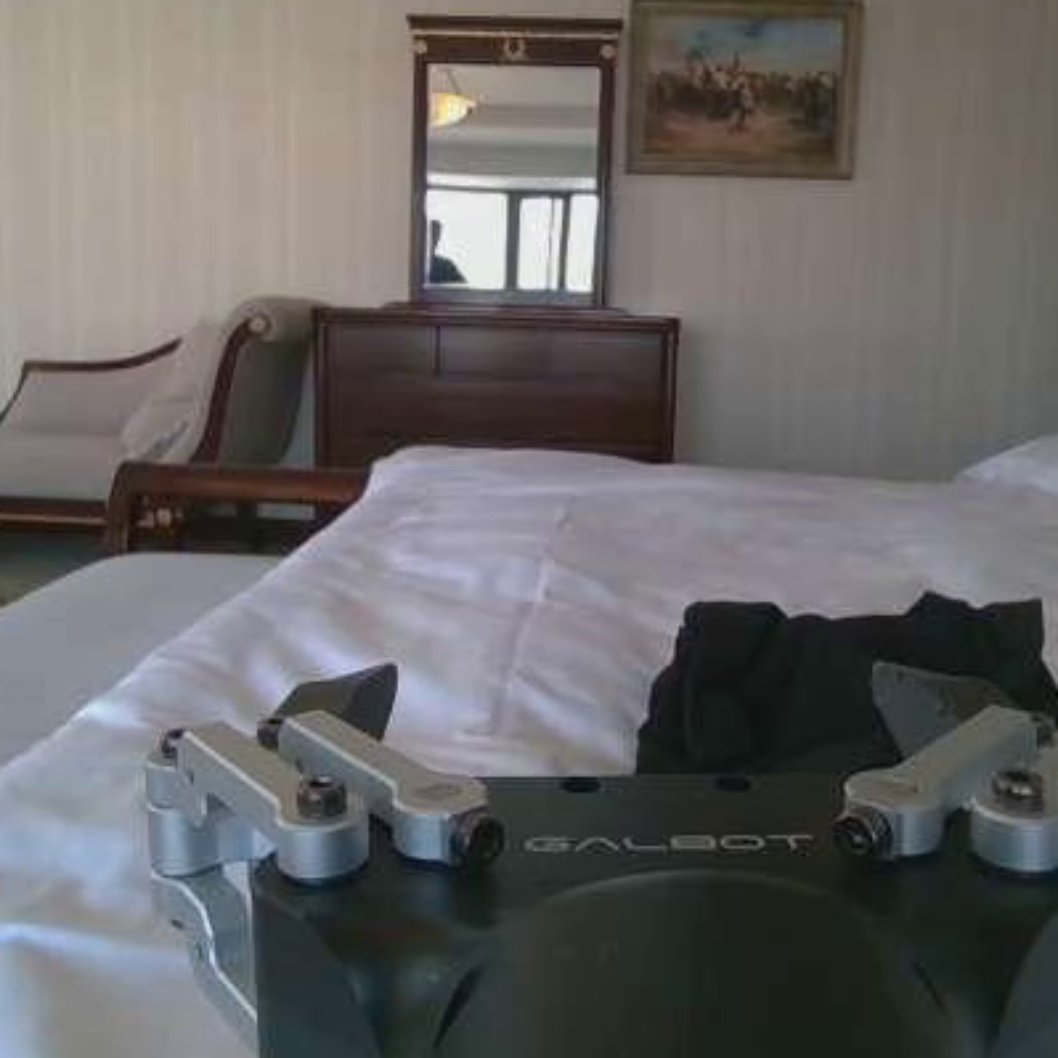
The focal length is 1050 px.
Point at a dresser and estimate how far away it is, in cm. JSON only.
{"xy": [407, 377], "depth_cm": 325.0}
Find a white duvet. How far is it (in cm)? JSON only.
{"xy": [526, 584], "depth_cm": 96.2}
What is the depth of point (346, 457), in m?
3.28
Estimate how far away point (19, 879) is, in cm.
45.4
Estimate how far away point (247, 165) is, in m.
3.65
